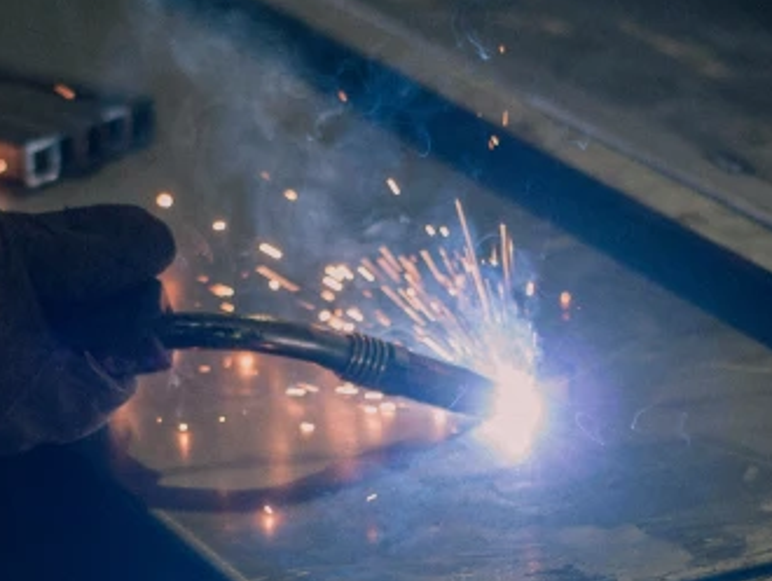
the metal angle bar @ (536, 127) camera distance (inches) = 74.7
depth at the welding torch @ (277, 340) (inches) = 61.5
